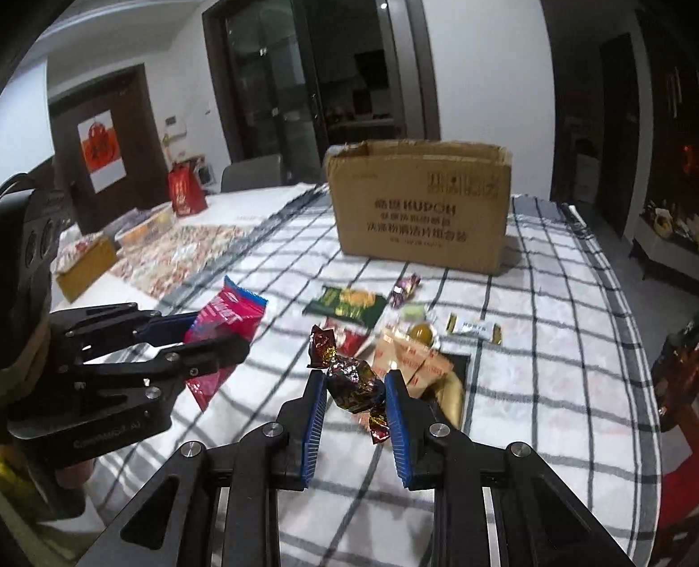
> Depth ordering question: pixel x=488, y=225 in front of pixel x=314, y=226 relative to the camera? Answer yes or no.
Yes
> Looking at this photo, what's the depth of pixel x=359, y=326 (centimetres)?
29.4 cm
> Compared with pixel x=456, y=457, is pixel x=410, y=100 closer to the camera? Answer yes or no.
No
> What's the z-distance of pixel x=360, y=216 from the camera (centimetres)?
36.7 cm
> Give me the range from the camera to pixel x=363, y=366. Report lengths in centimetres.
12.1 cm
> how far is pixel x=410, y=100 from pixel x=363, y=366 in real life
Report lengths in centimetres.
164.0 cm
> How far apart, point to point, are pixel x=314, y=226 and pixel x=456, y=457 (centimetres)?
52.1 cm
